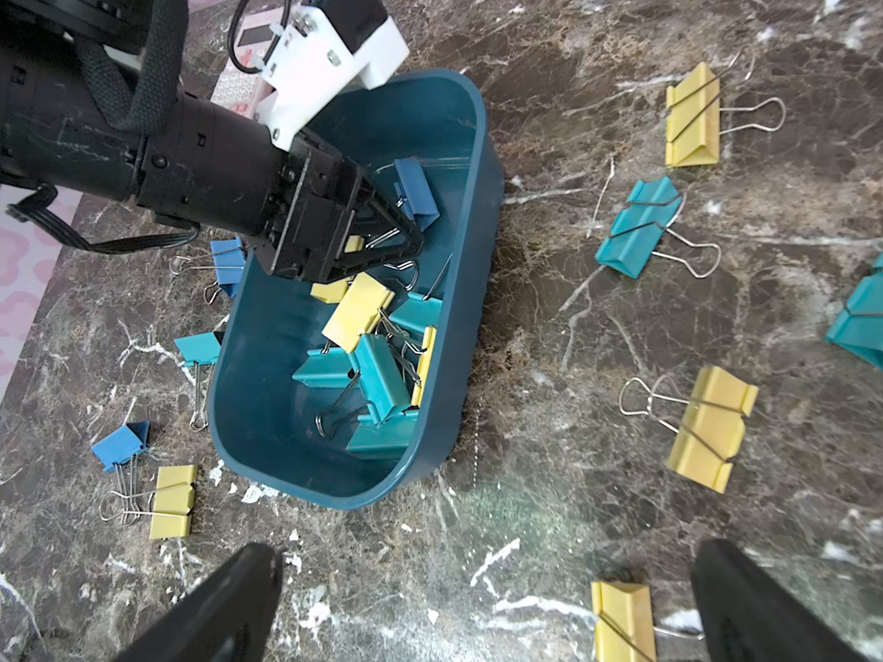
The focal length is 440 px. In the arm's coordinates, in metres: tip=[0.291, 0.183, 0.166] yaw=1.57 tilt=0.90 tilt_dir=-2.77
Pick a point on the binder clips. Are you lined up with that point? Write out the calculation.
Binder clips: at (375, 348)
Going straight down, the gripper lands at: (603, 526)
Gap right in the image ≈ -0.130 m
Gap up in the image ≈ 0.096 m
Image right, in the arm's axes = (cos(yaw), sin(yaw)) = (cos(1.57), sin(1.57)) = (0.001, 1.000)
Image up, in the arm's axes = (-sin(yaw), cos(yaw)) = (-1.000, 0.001)
Move = gap right · image right + gap up · image up = -0.130 · (0.001, 1.000) + 0.096 · (-1.000, 0.001) = (-0.096, -0.130) m
Goal = tip + move = (0.291, 0.183) + (-0.096, -0.130) = (0.195, 0.053) m
Length of the move = √((-0.096)² + (-0.130)²) = 0.162 m
Lined up (within 0.02 m)? 0.162 ≥ 0.02, so no
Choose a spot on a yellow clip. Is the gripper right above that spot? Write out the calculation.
Yellow clip: at (622, 642)
Going straight down, the gripper lands at: (603, 526)
Gap right in the image ≈ 0.006 m
Gap up in the image ≈ -0.045 m
Image right, in the arm's axes = (cos(yaw), sin(yaw)) = (cos(1.57), sin(1.57)) = (0.001, 1.000)
Image up, in the arm's axes = (-sin(yaw), cos(yaw)) = (-1.000, 0.001)
Move = gap right · image right + gap up · image up = 0.006 · (0.001, 1.000) + (-0.045) · (-1.000, 0.001) = (0.045, 0.006) m
Goal = tip + move = (0.291, 0.183) + (0.045, 0.006) = (0.336, 0.189) m
Length of the move = √(0.045² + 0.006²) = 0.045 m
Lined up (within 0.02 m)? 0.045 ≥ 0.02, so no
